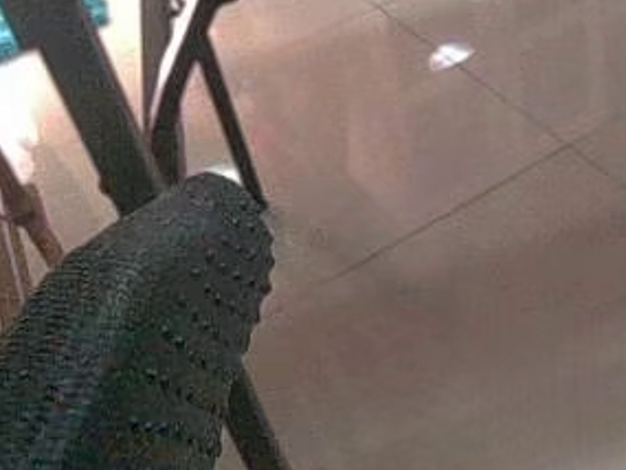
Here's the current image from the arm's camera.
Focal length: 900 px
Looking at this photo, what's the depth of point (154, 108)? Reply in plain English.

The range from the camera to point (154, 108) is 0.607 metres.

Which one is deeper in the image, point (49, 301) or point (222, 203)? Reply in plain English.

In this photo, of point (222, 203) and point (49, 301), the more distant one is point (222, 203).

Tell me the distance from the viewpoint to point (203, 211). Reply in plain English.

The range from the camera to point (203, 211) is 0.092 metres.

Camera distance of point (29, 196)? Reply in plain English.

In camera coordinates, point (29, 196) has a depth of 0.817 metres.

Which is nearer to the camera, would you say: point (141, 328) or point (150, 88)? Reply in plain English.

Comparing how far point (141, 328) and point (150, 88) are from the camera, the nearer is point (141, 328).

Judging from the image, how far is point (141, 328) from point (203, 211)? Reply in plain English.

Measured point to point, point (141, 328) and point (203, 211) are 0.020 metres apart.

